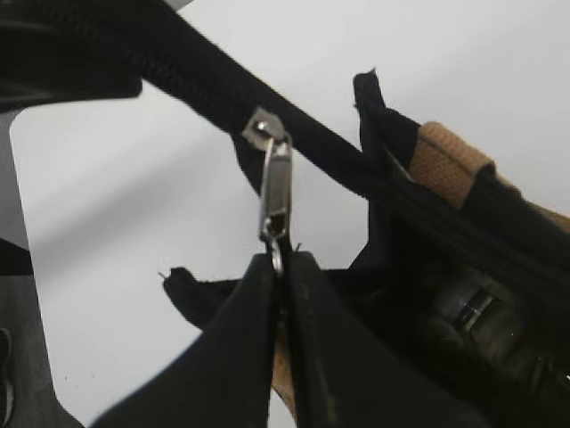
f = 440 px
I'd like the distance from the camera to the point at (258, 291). 3.7 in
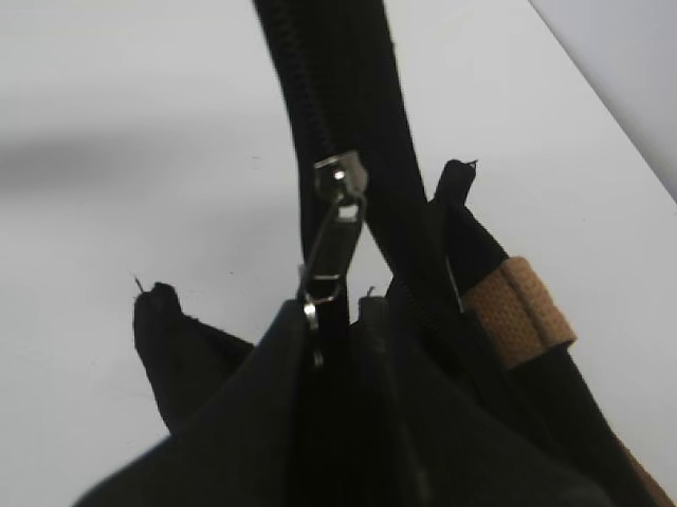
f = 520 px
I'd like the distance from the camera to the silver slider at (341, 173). 3.8 in
